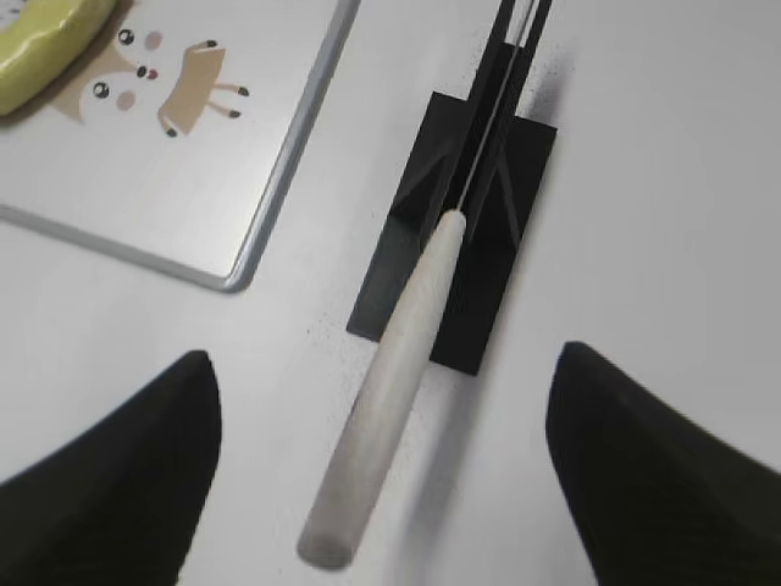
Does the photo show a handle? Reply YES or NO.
YES.

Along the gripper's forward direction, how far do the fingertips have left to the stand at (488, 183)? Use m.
0.117

